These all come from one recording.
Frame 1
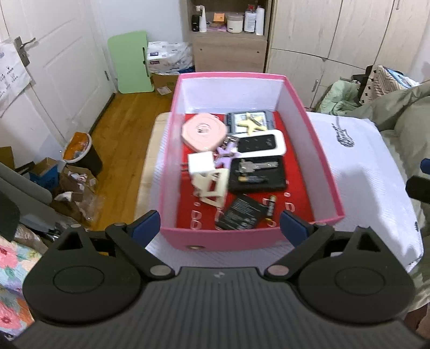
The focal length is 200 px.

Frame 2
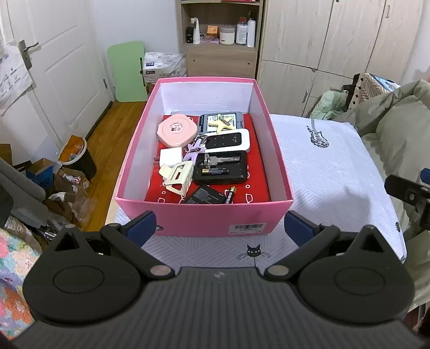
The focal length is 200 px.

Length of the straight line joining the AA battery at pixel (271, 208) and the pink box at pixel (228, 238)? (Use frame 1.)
9.9 centimeters
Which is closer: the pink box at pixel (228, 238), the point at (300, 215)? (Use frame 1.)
The pink box at pixel (228, 238)
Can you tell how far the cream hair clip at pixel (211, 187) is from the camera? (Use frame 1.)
30.1 centimeters
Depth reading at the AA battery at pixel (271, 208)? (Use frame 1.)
27.7 centimeters
